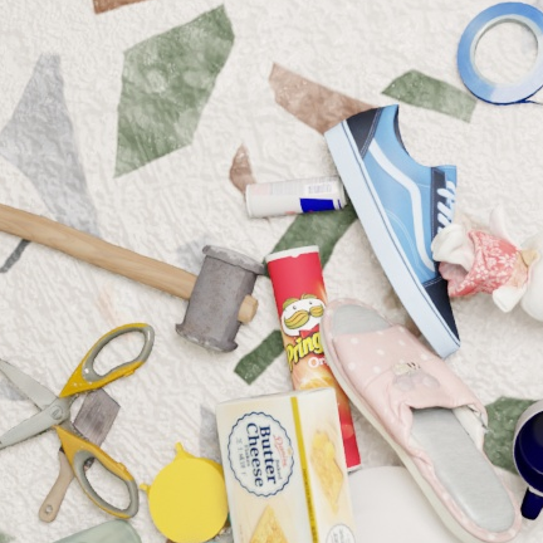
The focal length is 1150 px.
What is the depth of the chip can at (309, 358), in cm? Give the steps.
Opposite edges: (303, 247), (349, 471)
Actual size across the line of sight ≈ 21.8 cm
Size in the image = √((349 − 303)² + (471 − 247)²) = 229 px
Distance = focal length × actual size ÷ size in the image = 1150 × 21.8 ÷ 229 = 109.5 cm
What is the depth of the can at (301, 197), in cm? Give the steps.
Opposite edges: (244, 202), (344, 191)
Actual size across the line of sight ≈ 9.7 cm
Size in the image = √((344 − 244)² + (202 − 191)²) = 101 px
Distance = focal length × actual size ÷ size in the image = 1150 × 9.7 ÷ 101 = 110.4 cm
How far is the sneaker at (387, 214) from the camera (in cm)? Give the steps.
Opposite edges: (348, 117), (457, 351)
Actual size across the line of sight ≈ 23.8 cm
Size in the image = √((457 − 348)² + (351 − 117)²) = 258 px
Distance = focal length × actual size ÷ size in the image = 1150 × 23.8 ÷ 258 = 106.1 cm
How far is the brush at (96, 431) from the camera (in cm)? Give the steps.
Opposite edges: (107, 392), (42, 522)
Actual size across the line of sight ≈ 14.6 cm
Size in the image = √((107 − 42)² + (522 − 392)²) = 145 px
Distance = focal length × actual size ÷ size in the image = 1150 × 14.6 ÷ 145 = 115.8 cm
